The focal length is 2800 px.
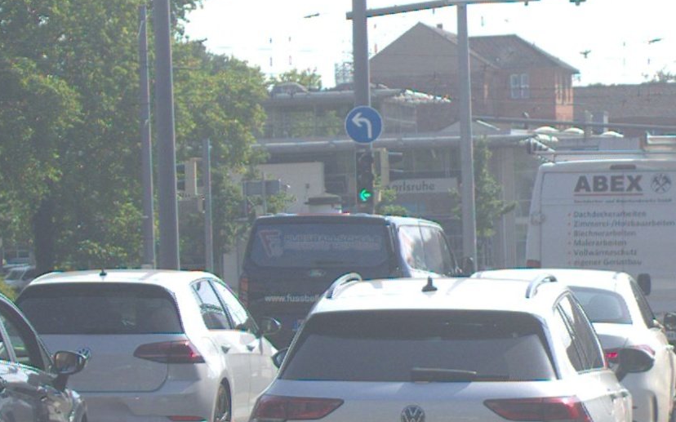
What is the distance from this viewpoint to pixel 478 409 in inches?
479

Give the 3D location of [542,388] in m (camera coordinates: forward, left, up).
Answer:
(12.30, -0.90, -0.77)

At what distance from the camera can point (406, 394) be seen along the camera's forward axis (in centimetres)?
1223

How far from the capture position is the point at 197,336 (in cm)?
1952

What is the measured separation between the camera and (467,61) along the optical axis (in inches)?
1728

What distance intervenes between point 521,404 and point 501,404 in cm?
10

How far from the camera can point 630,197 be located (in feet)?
93.1

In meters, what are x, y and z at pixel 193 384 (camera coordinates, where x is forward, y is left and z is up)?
(19.44, 1.00, -1.20)

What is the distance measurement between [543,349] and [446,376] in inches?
17.1

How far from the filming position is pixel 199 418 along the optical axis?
19.4 metres

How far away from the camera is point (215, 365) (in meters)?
19.5

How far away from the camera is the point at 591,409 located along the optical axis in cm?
1220

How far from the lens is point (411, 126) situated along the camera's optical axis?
43.6 meters

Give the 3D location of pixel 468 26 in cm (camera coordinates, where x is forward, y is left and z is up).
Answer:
(4383, -203, 287)
